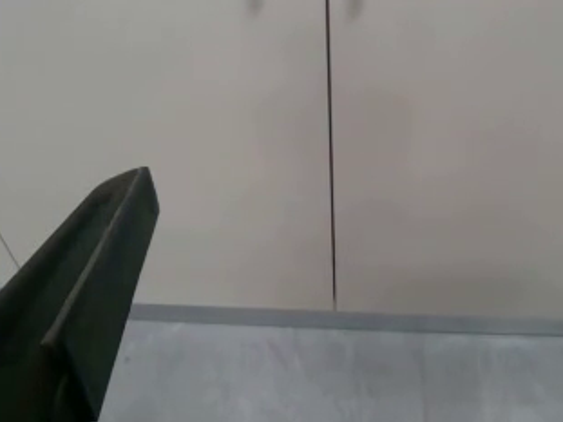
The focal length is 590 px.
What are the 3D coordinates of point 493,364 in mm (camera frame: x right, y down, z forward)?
(288, 211, 775)

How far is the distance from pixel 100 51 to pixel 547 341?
0.681 metres

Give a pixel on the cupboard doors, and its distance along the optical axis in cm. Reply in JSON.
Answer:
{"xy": [516, 93], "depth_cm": 50.1}

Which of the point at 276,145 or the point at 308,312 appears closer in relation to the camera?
the point at 276,145

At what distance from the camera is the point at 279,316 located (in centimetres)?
82.6

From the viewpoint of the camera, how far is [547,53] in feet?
1.551

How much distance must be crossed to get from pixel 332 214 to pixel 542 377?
1.280 ft

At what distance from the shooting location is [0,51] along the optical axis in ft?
1.742

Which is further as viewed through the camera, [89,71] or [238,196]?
[238,196]

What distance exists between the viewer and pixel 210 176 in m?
0.604

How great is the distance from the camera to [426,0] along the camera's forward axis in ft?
1.491

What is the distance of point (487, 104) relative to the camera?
512 millimetres

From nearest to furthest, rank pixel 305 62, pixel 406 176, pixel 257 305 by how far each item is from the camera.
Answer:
1. pixel 305 62
2. pixel 406 176
3. pixel 257 305

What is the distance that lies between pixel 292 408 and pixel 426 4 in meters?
0.519

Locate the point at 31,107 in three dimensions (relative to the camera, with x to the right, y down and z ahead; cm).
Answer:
(-23.5, -9.7, 56.8)

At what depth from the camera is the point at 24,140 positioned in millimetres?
596

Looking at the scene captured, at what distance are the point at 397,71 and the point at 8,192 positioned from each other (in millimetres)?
432

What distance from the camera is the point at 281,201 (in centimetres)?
61.8
